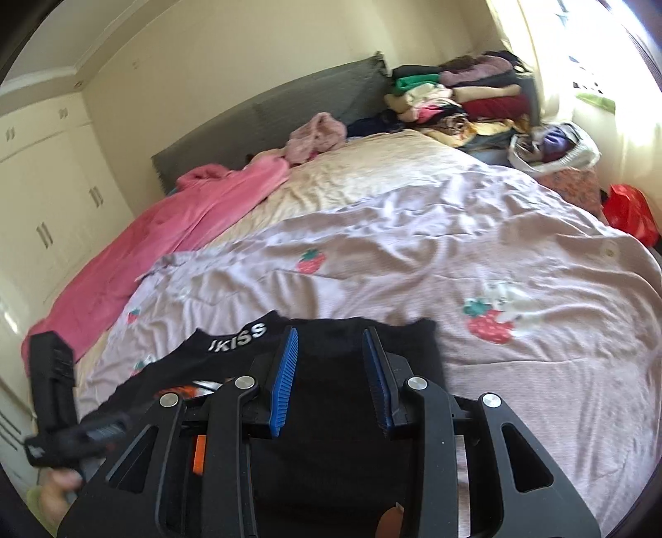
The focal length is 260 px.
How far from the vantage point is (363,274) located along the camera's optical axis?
1.196ft

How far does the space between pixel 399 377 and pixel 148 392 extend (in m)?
0.400

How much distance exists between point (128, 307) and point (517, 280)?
0.925 metres

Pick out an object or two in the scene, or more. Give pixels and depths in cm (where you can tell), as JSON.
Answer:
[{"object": "pink blanket", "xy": [173, 232], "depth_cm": 80.7}, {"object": "grey headboard", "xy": [264, 120], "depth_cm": 169.1}, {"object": "white basket", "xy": [554, 148]}, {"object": "red bag", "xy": [629, 210]}]

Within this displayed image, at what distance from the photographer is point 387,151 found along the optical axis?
1001mm

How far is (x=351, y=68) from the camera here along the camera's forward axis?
4.900 feet

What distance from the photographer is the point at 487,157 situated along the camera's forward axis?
1169 mm

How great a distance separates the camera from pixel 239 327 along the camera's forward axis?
1.219 ft

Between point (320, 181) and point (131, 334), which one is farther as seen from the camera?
point (320, 181)

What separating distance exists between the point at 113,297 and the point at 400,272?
3.084 feet

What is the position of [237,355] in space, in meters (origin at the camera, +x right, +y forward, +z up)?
(-0.121, 0.309, -0.111)

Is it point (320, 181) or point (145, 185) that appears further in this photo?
point (145, 185)

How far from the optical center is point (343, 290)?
35.2 cm

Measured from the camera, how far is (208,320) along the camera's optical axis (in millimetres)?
406

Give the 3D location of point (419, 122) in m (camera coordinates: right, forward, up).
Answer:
(0.547, 1.283, 0.906)

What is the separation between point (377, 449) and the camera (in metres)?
0.159

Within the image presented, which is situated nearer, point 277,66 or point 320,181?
point 320,181

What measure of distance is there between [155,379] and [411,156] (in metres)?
0.989
